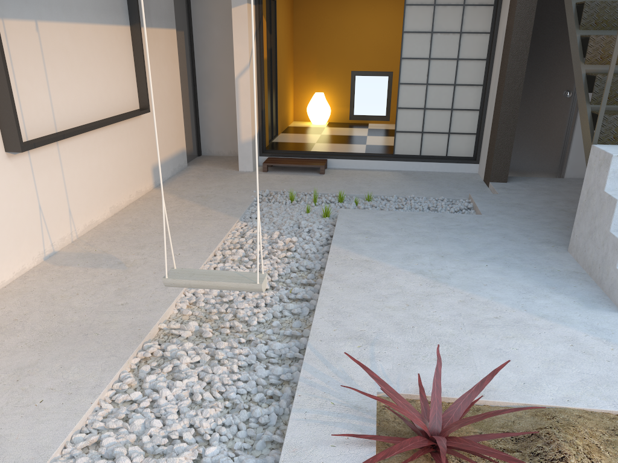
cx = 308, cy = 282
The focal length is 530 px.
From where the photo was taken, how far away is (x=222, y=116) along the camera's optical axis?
665cm

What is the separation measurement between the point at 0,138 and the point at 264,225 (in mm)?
1922

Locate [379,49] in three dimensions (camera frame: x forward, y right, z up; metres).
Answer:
(8.27, 1.10, 3.60)

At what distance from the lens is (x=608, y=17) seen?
3.74 metres

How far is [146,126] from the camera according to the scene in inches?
200

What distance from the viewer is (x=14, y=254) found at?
330 centimetres

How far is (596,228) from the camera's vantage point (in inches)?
128

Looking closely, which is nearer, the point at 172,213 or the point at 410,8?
the point at 172,213

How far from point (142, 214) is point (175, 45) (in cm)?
226

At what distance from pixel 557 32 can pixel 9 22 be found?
15.7ft

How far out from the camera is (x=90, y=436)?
2059mm

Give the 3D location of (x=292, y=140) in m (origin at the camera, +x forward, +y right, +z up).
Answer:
(7.22, -0.22, 1.92)

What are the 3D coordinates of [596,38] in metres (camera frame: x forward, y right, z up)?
(3.60, 1.94, 1.64)

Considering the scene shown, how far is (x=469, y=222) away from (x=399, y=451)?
9.59ft

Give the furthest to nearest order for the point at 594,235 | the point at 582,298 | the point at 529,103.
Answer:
the point at 529,103 > the point at 594,235 > the point at 582,298

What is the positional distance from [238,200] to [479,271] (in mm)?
2483

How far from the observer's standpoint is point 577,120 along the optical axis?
17.9 ft

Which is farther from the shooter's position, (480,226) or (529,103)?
(529,103)

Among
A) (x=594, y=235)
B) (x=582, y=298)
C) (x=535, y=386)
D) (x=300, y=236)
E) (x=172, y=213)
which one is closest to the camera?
(x=535, y=386)

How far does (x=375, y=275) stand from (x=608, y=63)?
222 centimetres

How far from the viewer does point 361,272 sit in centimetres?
332

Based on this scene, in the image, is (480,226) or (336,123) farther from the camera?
(336,123)

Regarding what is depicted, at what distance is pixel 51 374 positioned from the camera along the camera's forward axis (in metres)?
2.40
